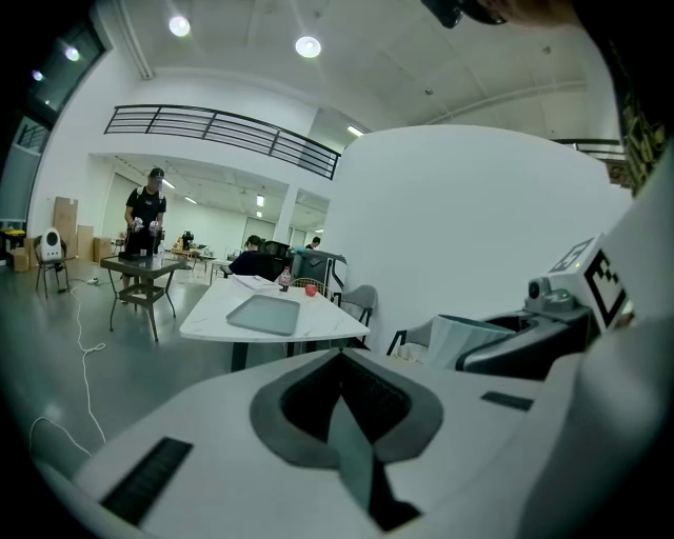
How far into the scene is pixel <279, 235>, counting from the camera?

The camera is 307.7 cm from pixel <279, 235>.

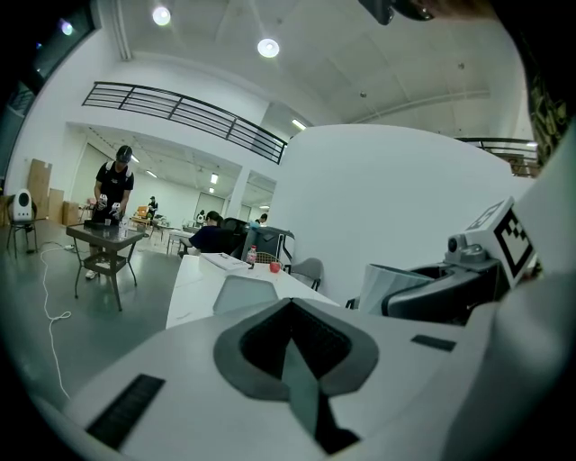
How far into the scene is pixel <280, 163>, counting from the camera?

The camera is 351.5 cm from pixel <280, 163>.

